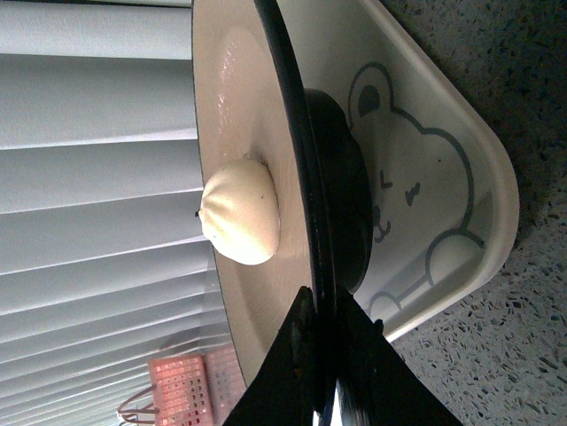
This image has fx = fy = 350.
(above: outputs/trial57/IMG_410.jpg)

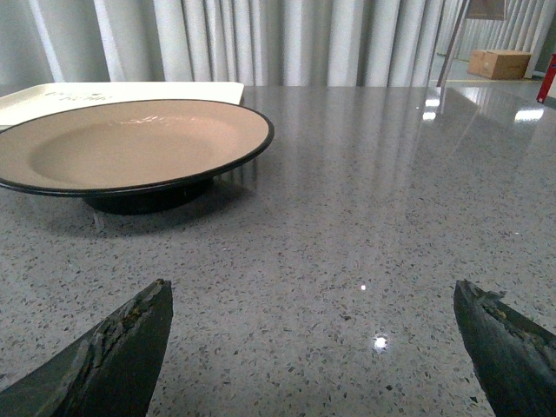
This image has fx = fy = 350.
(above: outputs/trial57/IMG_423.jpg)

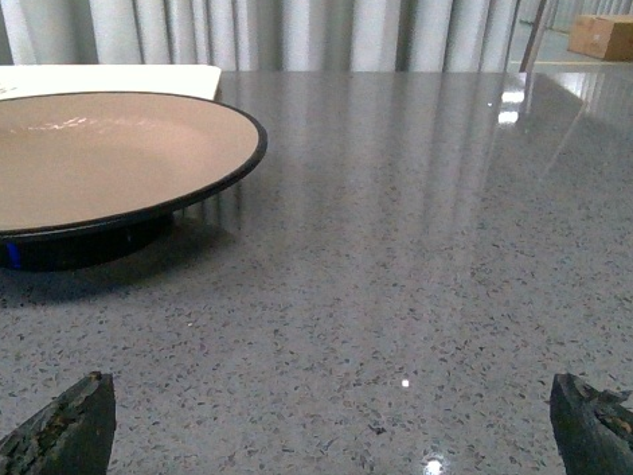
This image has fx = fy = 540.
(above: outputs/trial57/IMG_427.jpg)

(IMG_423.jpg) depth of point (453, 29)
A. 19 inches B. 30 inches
B
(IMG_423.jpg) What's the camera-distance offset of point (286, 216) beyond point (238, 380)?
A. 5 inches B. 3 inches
A
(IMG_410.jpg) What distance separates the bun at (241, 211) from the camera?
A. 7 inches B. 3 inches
A
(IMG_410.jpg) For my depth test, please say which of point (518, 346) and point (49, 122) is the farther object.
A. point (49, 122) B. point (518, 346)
A
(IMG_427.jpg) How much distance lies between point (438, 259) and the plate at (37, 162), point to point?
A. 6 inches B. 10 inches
B
